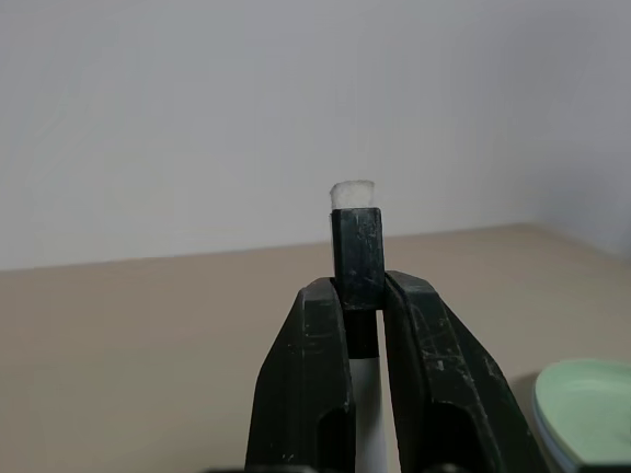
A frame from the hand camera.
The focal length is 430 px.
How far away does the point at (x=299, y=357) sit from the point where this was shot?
It's 6.8 centimetres away.
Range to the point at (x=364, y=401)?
Roughly 9.6 centimetres from the viewpoint.
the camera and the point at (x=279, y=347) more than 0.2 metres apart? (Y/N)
N
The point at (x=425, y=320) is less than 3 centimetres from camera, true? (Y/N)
N
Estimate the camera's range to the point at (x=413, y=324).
About 7.4 centimetres from the camera.
